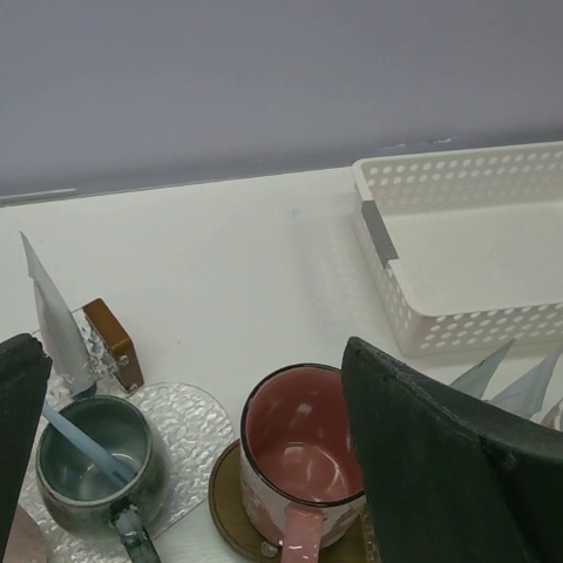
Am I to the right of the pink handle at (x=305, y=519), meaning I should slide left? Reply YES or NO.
NO
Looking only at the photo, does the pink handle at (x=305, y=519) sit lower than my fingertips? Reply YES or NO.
YES
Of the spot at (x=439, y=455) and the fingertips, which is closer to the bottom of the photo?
the spot at (x=439, y=455)
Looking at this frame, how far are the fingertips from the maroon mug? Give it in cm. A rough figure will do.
27
